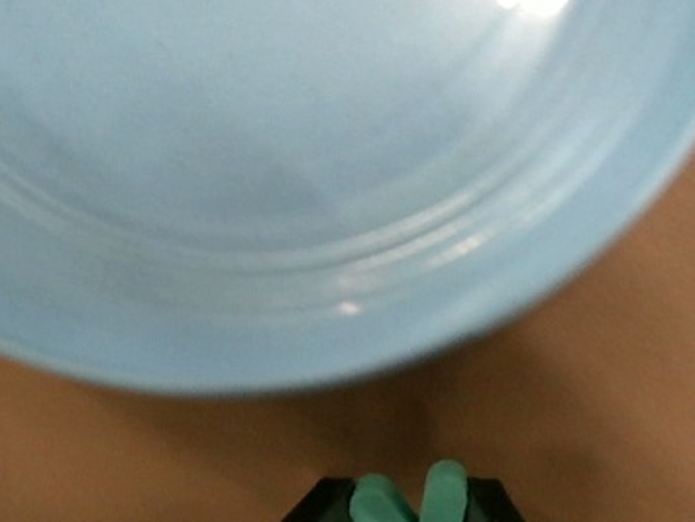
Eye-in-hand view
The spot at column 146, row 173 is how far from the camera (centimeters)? Around 15.4 cm
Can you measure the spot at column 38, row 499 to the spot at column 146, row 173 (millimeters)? Around 79 mm
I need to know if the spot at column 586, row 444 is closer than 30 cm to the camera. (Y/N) Y
